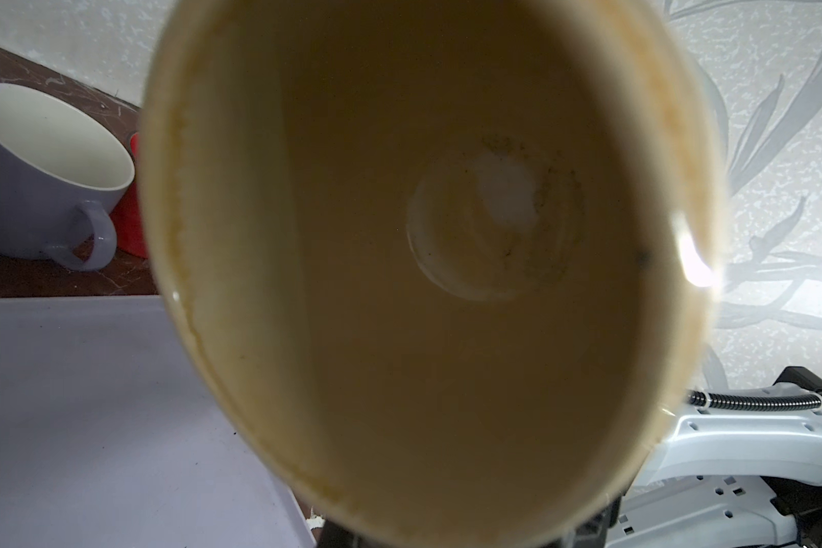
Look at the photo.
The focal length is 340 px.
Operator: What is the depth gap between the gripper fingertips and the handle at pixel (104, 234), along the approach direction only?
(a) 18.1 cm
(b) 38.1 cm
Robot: a
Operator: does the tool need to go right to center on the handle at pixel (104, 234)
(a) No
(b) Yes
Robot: a
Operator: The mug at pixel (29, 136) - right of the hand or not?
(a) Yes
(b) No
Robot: b
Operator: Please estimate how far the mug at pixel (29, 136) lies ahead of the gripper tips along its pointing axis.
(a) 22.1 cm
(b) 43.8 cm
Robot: a
